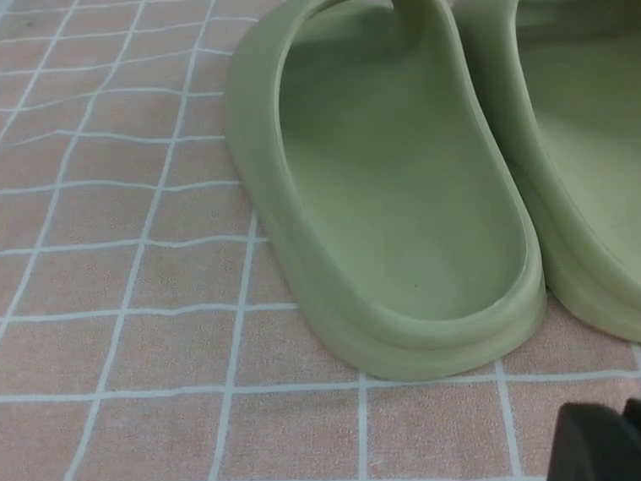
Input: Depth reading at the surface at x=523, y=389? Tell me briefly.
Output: I'd say 261 mm.
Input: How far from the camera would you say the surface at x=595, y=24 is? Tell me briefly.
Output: Maybe 381 mm.
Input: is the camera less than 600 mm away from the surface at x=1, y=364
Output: Yes.
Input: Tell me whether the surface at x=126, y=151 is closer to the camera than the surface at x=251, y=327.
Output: No.
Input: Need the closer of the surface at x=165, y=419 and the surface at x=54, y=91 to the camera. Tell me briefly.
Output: The nearer one is the surface at x=165, y=419.
